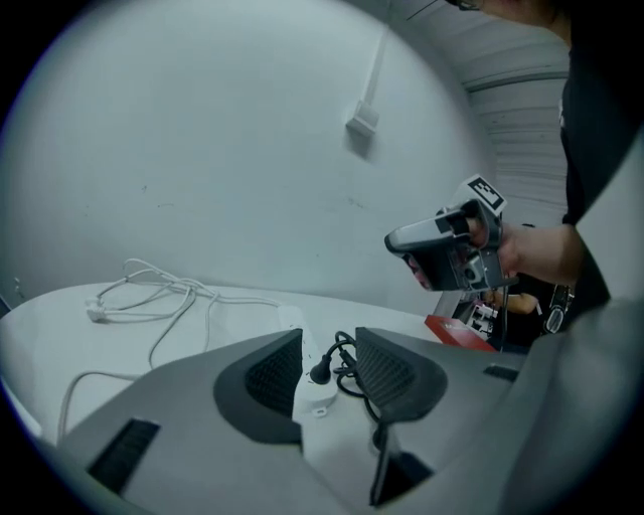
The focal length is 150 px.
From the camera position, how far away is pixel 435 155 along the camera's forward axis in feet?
1.765

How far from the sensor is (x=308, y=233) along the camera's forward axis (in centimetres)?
42.2

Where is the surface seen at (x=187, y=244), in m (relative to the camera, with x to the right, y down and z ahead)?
(-0.337, -0.029, 0.304)

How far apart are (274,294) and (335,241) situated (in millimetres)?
237

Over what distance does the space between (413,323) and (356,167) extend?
1.743 feet

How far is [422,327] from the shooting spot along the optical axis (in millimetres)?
418

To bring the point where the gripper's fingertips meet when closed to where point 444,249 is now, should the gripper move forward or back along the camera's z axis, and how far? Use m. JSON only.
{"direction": "forward", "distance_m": 0.042}

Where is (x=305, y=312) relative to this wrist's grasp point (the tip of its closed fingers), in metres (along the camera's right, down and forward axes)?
(-0.053, 0.087, 0.257)

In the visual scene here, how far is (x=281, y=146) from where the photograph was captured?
1.076 feet

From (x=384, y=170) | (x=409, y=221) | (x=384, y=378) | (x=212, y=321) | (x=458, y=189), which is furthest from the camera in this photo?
(x=458, y=189)

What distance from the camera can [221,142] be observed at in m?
0.271

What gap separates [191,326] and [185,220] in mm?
250

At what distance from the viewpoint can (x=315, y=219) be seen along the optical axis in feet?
1.372

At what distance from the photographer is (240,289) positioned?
14.66 inches

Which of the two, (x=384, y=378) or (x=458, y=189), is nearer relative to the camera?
(x=384, y=378)

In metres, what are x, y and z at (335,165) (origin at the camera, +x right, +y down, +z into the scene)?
(0.034, -0.260, 0.395)

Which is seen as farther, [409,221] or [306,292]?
[409,221]

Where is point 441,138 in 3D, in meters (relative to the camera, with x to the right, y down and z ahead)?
(0.591, -0.596, 0.532)

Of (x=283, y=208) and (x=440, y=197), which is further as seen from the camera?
(x=440, y=197)

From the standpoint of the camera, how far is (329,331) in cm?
31.7

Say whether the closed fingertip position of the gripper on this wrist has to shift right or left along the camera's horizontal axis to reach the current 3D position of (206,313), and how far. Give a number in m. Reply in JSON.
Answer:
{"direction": "left", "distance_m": 0.236}

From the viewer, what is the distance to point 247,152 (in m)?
0.302

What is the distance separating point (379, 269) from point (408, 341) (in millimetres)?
524

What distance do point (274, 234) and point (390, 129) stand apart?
0.546m

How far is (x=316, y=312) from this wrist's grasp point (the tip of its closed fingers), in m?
0.287

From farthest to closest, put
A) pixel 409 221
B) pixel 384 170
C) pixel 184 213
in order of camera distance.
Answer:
pixel 409 221, pixel 384 170, pixel 184 213

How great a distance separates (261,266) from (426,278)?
1.227 ft
